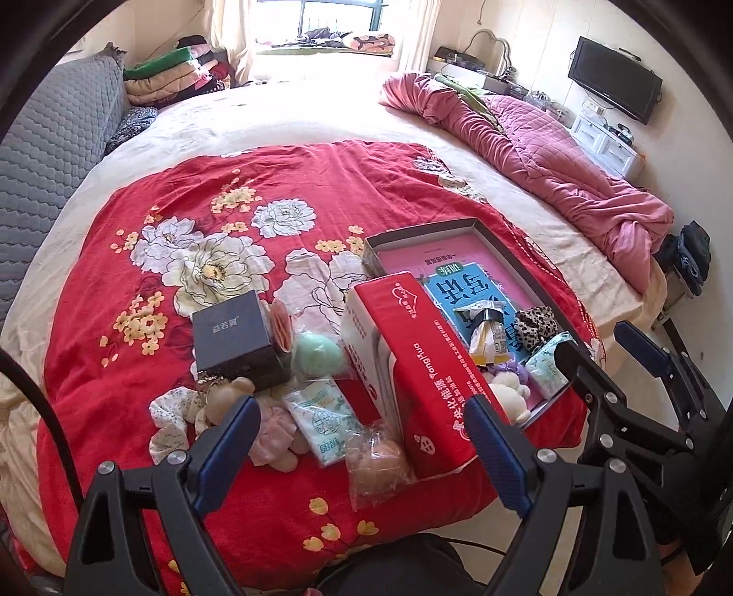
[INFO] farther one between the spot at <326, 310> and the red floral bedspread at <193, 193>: red floral bedspread at <193, 193>
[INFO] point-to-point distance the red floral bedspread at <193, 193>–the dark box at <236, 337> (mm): 394
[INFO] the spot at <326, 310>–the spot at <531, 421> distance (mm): 266
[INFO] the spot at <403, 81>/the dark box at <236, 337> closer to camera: dark box at <236, 337>
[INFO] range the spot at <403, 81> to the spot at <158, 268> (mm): 1078
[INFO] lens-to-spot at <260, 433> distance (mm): 222
